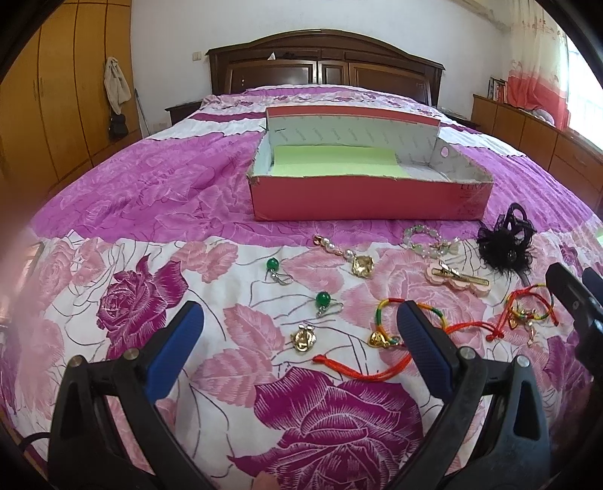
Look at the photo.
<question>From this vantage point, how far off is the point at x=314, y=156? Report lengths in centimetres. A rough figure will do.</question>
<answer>33 centimetres</answer>
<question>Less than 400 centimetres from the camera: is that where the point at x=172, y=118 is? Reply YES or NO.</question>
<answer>YES</answer>
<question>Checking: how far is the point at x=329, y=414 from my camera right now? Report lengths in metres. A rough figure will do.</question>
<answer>0.09 metres</answer>
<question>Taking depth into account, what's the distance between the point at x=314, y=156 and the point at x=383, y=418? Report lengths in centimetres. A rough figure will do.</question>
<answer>32 centimetres</answer>
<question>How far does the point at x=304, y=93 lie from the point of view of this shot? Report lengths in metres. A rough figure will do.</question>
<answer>1.24 metres</answer>
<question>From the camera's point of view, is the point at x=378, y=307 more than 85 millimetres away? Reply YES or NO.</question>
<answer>YES</answer>
